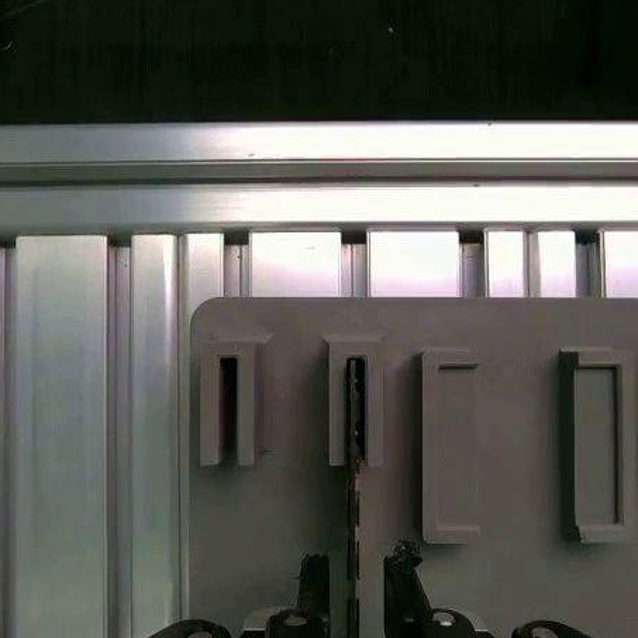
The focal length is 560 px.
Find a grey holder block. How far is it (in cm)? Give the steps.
Pixel: (597, 421)
Edge pixels: (596, 348), (600, 542)
Size in pixels = sqrt((600 - 596)**2 + (542 - 348)**2) = 194 px
Actual size ~ 5.9 cm
Distance = focal length * actual size / size in pixels = 560 * 5.9 / 194 = 17.0 cm
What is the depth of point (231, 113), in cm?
100.4
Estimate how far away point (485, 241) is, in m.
0.19
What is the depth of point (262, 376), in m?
0.17
